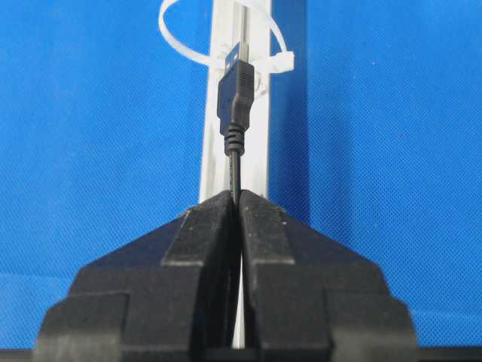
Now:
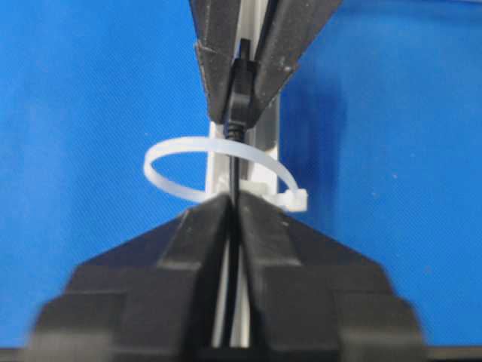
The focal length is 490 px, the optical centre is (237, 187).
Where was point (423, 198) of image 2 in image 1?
[397, 80]
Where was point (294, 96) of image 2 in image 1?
[285, 0]
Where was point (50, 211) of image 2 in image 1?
[78, 91]
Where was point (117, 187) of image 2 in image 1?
[134, 72]
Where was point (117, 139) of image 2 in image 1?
[133, 34]
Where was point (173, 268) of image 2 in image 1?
on the gripper
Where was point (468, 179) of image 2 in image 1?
[436, 65]
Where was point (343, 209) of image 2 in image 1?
[328, 89]
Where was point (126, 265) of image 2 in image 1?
on the gripper
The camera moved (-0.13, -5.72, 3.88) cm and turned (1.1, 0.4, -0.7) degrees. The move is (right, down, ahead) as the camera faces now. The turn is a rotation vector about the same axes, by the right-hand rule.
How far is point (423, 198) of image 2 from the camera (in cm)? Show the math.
Match in image 1: (397, 80)
Lens distortion: small
Corrected for the turn = (397, 80) rotated by (-1.1, -0.4, 0.7) degrees = (394, 92)
Disparity in y = 92 - 198 = -106 px
Pixels from centre = 92 - 187 = -95 px
Depth = (focal length · move down - pixels from centre · move ahead) / disparity = (490 · (-5.72) - (-95) · 3.88) / (-106) = (-2802.8 - (-368.6)) / (-106) = -2434.2 / (-106) = 23.0 cm
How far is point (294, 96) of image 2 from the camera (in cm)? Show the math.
Match in image 1: (285, 0)
Lens distortion: small
Corrected for the turn = (285, 0) rotated by (-1.1, -0.4, 0.7) degrees = (283, 11)
Disparity in y = 11 - 96 = -85 px
Pixels from centre = 11 - 187 = -176 px
Depth = (focal length · move down - pixels from centre · move ahead) / disparity = (490 · (-5.72) - (-176) · 3.88) / (-85) = (-2802.8 - (-682.88)) / (-85) = -2119.92 / (-85) = 24.9 cm
